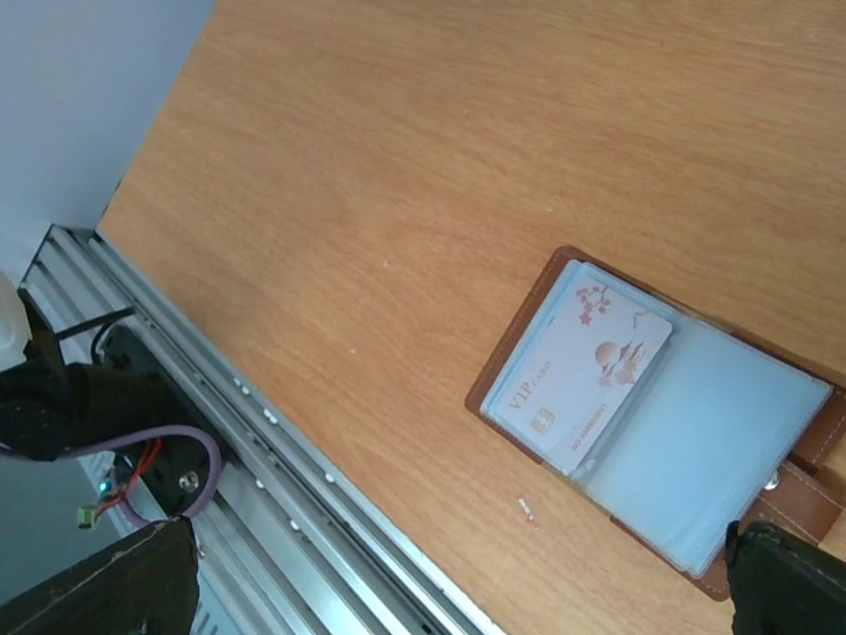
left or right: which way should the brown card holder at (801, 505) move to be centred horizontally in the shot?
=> left
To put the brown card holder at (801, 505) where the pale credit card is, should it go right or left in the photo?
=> left
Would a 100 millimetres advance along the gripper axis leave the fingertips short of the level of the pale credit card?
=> yes
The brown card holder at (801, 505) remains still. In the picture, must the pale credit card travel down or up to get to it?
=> down
